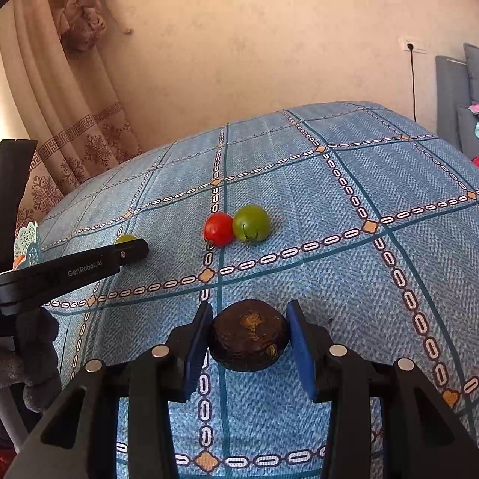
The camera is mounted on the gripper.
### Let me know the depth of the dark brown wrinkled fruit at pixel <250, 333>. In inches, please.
3.9 in

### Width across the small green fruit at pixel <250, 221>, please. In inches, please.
1.1 in

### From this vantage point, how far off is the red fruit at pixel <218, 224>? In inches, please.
6.8 in

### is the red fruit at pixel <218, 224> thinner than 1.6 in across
yes

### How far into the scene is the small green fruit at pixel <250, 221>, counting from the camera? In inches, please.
6.4 in

